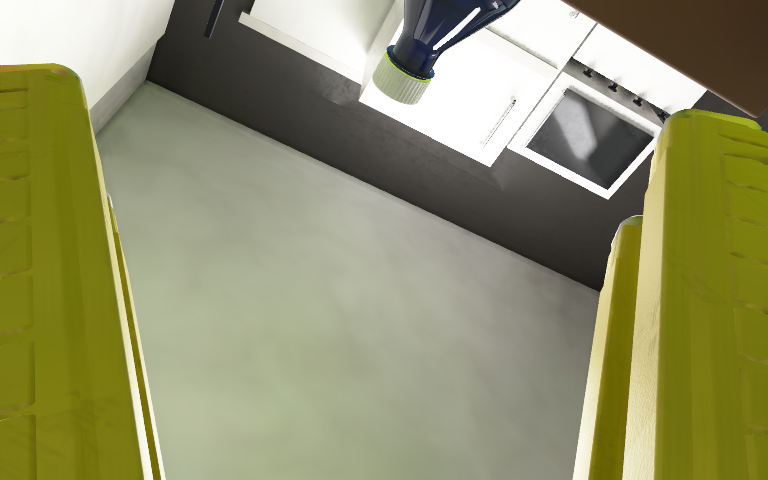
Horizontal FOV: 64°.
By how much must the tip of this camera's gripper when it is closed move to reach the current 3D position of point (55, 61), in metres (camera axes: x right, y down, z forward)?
(-0.960, -0.506, 1.667)

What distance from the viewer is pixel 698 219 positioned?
0.104 metres

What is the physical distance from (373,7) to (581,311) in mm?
2271

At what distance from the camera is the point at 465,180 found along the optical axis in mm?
3813

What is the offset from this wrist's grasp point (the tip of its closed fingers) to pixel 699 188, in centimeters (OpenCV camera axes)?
(5.8, 0.8, -3.5)

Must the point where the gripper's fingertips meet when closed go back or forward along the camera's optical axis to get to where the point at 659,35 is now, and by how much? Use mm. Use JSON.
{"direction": "forward", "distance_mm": 134}

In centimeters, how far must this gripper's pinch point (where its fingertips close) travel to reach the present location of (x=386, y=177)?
369.5

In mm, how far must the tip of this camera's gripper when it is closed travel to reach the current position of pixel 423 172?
3675

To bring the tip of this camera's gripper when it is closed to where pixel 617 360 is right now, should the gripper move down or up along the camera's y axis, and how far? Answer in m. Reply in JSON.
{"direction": "down", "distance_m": 0.040}

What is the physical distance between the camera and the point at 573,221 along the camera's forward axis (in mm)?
3963

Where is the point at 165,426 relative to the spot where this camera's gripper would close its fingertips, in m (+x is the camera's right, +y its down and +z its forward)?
(-0.728, 0.639, 1.922)

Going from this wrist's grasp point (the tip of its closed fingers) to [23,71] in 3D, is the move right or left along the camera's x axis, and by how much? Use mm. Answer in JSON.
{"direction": "left", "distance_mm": 68}

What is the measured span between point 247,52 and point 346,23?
58.3 cm

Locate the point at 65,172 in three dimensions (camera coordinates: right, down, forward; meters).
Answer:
(-0.051, -0.011, 0.099)

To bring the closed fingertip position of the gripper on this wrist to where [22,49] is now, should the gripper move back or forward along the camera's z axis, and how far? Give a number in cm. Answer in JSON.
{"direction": "forward", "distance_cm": 141.0}

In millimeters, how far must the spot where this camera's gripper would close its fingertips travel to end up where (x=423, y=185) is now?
3723

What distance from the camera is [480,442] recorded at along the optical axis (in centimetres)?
271.6

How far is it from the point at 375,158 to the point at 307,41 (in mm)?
807

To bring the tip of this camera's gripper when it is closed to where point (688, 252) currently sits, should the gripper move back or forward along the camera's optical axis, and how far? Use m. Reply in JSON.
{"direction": "back", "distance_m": 0.048}

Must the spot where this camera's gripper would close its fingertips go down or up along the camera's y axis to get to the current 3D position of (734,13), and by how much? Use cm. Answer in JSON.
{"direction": "up", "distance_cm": 8.3}
